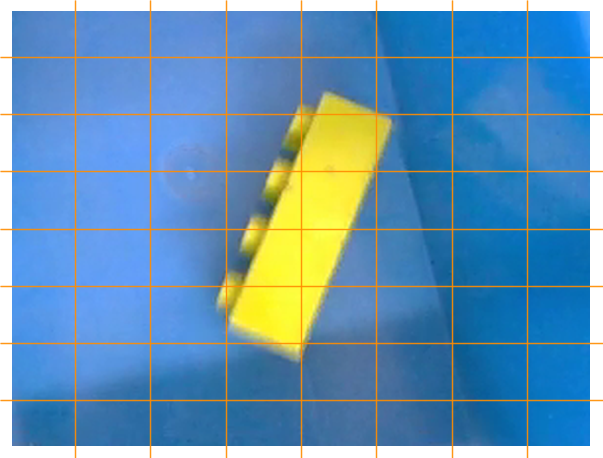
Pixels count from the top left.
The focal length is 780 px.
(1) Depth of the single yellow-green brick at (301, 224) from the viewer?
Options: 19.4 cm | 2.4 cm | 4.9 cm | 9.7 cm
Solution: 19.4 cm
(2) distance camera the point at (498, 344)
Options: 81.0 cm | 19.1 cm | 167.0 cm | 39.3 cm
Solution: 19.1 cm
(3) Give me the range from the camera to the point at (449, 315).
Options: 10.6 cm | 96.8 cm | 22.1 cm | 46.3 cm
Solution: 22.1 cm
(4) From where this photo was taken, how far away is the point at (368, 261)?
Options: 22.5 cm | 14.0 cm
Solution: 22.5 cm
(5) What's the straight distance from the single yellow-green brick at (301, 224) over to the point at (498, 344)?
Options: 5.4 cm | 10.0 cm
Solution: 5.4 cm
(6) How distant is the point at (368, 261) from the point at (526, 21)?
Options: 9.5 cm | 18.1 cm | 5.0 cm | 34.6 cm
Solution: 9.5 cm
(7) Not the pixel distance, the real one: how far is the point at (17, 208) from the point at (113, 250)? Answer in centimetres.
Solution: 3.1 cm.
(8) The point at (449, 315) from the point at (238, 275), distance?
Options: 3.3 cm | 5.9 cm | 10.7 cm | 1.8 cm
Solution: 5.9 cm
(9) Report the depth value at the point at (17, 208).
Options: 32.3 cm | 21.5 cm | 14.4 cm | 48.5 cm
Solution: 21.5 cm
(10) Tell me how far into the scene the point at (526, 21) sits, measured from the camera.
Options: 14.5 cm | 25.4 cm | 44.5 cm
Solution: 14.5 cm
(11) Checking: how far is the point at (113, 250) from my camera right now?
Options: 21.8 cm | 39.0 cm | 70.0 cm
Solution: 21.8 cm
